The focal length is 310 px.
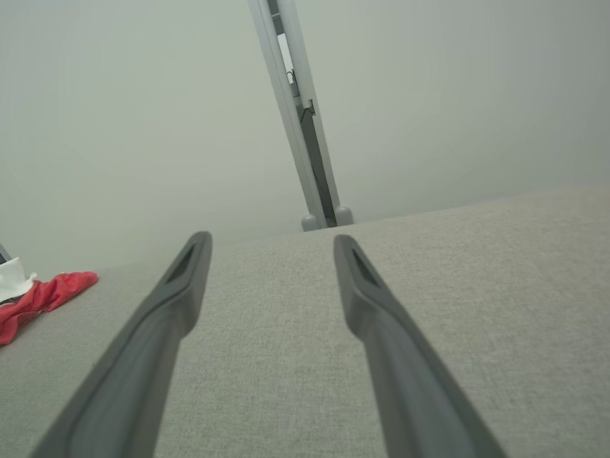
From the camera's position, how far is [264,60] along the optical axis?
25.92 inches

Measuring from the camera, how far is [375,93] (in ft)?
2.21

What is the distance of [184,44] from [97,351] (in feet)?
2.05

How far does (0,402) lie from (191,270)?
374 mm

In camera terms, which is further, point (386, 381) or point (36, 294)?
point (36, 294)

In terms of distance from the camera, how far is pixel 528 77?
24.90 inches

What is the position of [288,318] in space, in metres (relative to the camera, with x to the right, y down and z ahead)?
(-0.015, 0.083, 0.286)

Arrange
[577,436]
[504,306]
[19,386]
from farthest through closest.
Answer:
[19,386] → [504,306] → [577,436]

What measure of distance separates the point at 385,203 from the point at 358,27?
36.7cm

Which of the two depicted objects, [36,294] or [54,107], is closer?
[36,294]

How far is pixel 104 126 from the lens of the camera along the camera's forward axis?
0.75 metres

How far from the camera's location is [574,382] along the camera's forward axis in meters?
0.18

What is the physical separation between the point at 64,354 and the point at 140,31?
65.9 cm

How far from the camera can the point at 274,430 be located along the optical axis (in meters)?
0.19

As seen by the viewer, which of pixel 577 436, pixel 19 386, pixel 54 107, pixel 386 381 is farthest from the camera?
pixel 54 107

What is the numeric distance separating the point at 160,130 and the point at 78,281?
42.6 centimetres

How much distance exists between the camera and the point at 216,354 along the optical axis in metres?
0.26

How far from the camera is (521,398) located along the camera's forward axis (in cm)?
18.3

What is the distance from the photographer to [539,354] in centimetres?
20.4

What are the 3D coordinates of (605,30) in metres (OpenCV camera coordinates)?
(0.532, -0.351, 0.585)

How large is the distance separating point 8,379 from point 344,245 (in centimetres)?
43.0

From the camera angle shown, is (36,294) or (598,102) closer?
(36,294)

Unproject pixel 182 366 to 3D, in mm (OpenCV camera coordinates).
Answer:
(-108, 122, 259)
